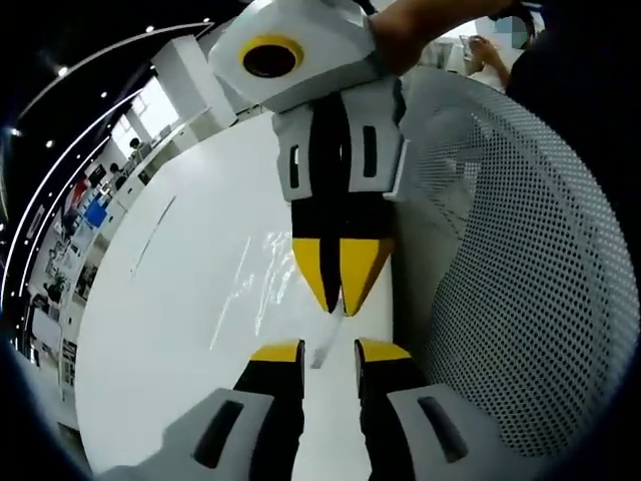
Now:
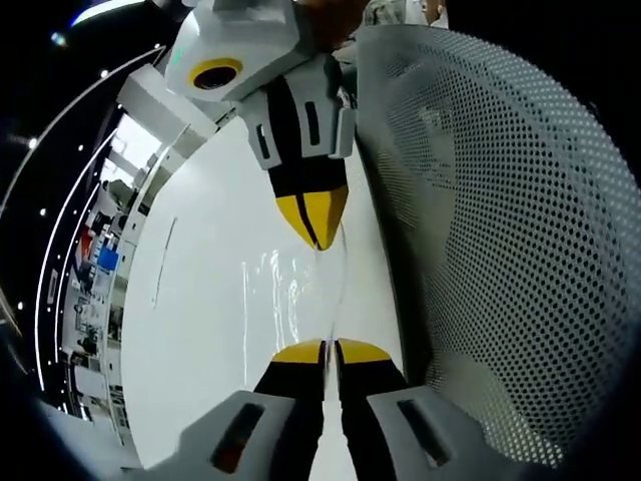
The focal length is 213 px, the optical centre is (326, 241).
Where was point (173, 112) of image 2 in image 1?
[199, 91]
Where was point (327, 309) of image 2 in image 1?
[318, 332]
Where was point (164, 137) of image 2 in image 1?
[183, 113]
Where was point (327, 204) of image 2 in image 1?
moved
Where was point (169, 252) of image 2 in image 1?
[160, 228]
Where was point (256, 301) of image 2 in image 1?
[244, 306]
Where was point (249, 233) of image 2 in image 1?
[250, 235]
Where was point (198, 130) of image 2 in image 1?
[217, 116]
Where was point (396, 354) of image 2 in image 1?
hidden
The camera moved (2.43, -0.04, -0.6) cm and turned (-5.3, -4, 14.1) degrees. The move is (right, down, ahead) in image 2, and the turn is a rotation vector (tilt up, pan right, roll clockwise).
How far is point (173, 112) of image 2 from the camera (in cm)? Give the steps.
Match in image 1: (199, 91)
Lens distortion: too large to triangulate
Depth by eye ≈ 265.5 cm
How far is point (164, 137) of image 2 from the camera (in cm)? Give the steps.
Match in image 1: (183, 113)
Lens distortion: too large to triangulate
Depth by eye ≈ 302.2 cm
